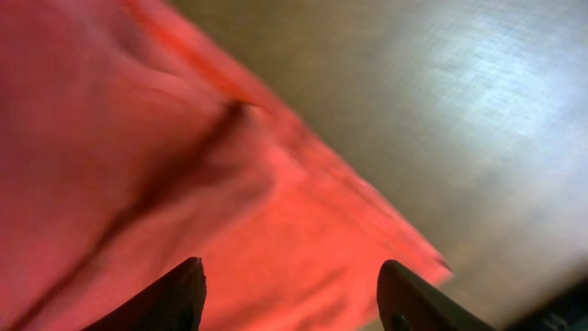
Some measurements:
### How far does the camera sit from the spot at pixel <433, 252>? Tell me briefly.
The depth of the spot at pixel <433, 252> is 179 mm.

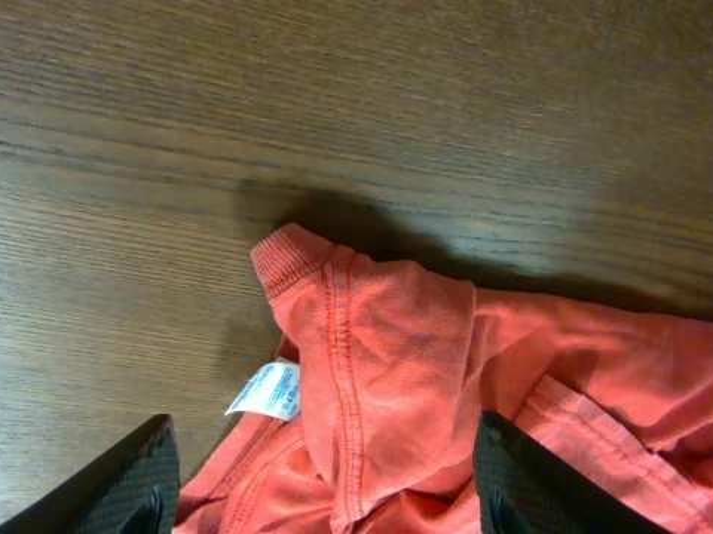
### How far does the camera sit from the spot at pixel <684, 331>? Tell me briefly.
The depth of the spot at pixel <684, 331> is 227 mm.

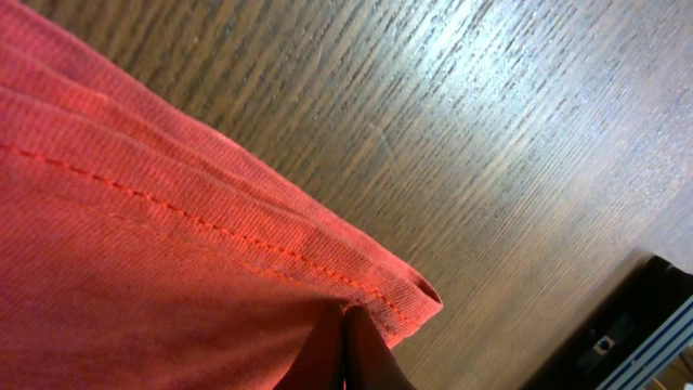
### How far does the camera sit from the spot at pixel <287, 312>? Tell me briefly.
The depth of the spot at pixel <287, 312> is 93 mm.

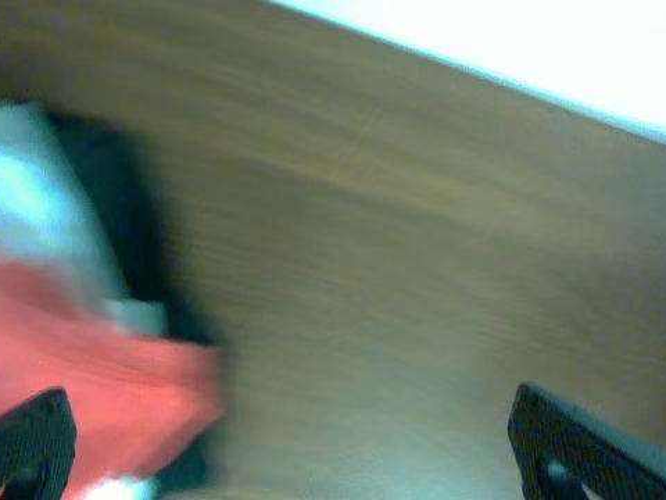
### How far does the camera sit from the spot at pixel <96, 178>? Tell me briefly.
The depth of the spot at pixel <96, 178> is 317 mm.

